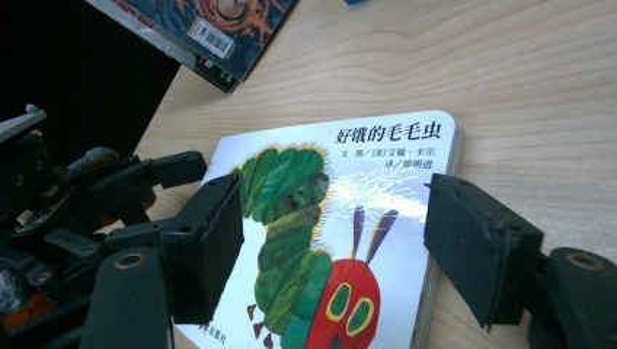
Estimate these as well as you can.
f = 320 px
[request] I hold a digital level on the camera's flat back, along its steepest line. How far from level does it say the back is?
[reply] 51°
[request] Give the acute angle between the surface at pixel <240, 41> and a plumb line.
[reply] 27°
